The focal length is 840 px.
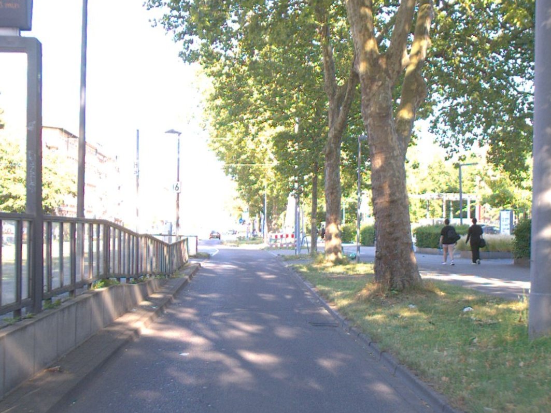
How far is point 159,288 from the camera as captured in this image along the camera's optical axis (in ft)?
63.7

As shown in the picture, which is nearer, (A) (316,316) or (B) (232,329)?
(B) (232,329)

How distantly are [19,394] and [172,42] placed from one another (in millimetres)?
21007

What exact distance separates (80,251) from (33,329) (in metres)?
3.11

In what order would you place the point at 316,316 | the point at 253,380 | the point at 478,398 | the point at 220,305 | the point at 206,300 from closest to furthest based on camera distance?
the point at 478,398 → the point at 253,380 → the point at 316,316 → the point at 220,305 → the point at 206,300

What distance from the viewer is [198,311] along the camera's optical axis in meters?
16.1

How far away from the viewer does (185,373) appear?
909 centimetres

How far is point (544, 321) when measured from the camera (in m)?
10.4

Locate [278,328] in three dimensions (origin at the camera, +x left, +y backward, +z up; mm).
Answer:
(-50, -13737, -1922)

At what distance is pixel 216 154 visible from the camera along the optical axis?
3116 inches

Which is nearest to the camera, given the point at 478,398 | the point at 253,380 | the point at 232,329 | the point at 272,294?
the point at 478,398

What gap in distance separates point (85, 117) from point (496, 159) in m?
22.9

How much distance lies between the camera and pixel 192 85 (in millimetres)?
62409

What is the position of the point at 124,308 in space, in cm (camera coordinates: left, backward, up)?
(246, -1355, -158)

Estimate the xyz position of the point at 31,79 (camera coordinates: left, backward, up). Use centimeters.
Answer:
(242, -831, 121)

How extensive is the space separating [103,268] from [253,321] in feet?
11.2

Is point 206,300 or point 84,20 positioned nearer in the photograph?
point 84,20

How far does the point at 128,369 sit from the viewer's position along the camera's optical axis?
922 centimetres

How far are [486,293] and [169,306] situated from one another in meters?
6.34

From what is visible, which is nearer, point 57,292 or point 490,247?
point 57,292

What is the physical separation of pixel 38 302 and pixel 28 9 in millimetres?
2819

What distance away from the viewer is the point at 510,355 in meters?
9.17

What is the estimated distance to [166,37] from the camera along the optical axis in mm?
27218
